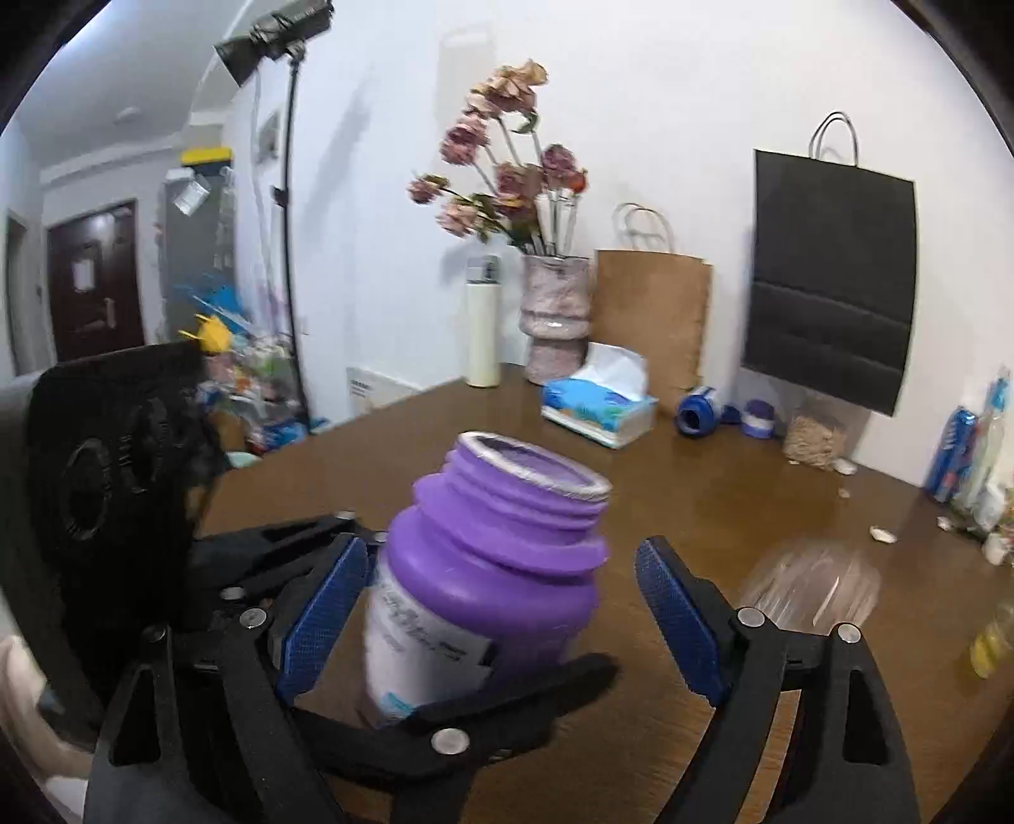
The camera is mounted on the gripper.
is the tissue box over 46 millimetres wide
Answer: Yes.
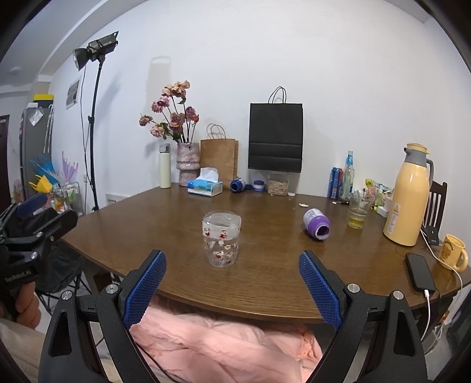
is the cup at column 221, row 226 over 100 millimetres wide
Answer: No.
